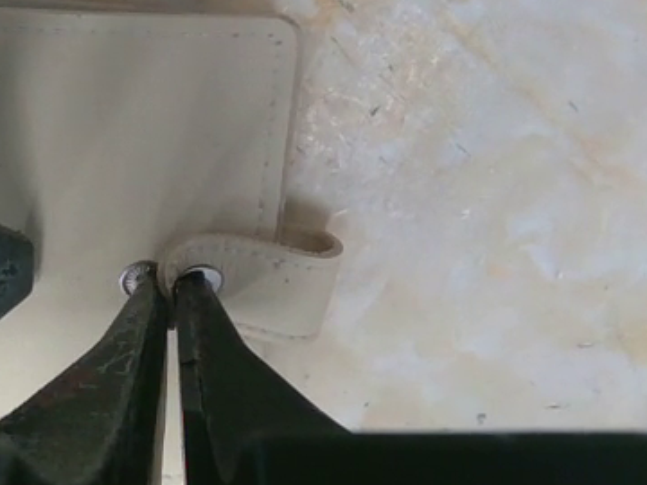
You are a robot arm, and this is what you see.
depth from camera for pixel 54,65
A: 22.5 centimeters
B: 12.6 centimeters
B
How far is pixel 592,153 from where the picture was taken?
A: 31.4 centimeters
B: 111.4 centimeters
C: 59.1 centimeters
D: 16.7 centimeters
D
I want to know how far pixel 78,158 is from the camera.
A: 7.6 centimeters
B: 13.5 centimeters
B
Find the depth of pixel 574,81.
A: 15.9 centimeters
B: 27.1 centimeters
A
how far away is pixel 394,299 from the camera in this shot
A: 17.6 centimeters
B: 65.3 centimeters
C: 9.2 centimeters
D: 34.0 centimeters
A
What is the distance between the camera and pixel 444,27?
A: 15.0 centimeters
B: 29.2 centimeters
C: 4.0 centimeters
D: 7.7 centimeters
A
